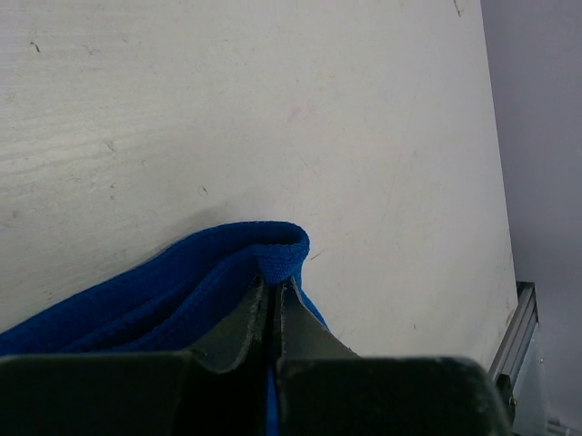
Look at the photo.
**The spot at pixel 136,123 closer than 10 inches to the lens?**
yes

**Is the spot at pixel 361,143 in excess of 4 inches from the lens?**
yes

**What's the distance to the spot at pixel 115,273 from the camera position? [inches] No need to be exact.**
5 inches

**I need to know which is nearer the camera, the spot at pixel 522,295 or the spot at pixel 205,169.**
the spot at pixel 205,169

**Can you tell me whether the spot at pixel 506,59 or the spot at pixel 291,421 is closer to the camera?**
the spot at pixel 291,421

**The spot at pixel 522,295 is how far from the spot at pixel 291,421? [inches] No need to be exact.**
26 inches

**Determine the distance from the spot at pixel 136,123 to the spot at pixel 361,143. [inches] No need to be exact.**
6 inches

